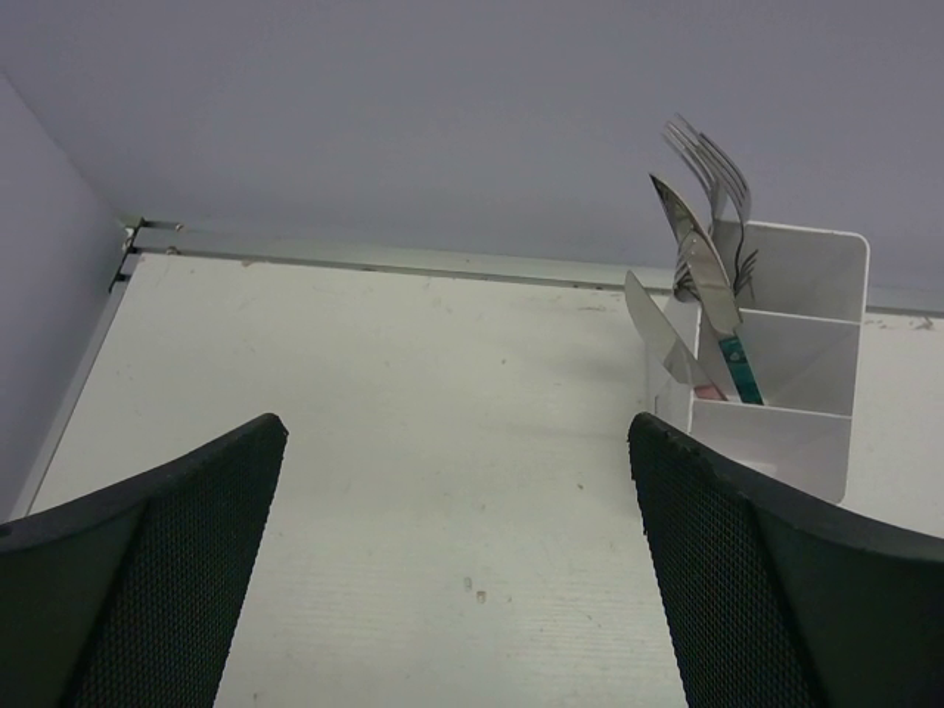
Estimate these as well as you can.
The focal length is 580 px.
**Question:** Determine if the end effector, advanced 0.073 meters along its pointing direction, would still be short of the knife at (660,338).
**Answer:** yep

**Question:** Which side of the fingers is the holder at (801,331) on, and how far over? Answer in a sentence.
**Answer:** The side offset from the fingertips to the holder works out to 0.200 meters to the right.

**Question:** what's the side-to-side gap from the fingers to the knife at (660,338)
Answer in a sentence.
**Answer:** Measured left/right from the fingertips, the knife at (660,338) sits 0.098 meters to the right.

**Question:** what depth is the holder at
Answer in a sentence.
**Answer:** From the lens, the holder is about 0.340 meters away.

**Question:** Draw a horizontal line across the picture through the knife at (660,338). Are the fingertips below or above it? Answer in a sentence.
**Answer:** The fingertips appear below the knife at (660,338) in the picture.

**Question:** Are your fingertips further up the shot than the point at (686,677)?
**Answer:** Yep.

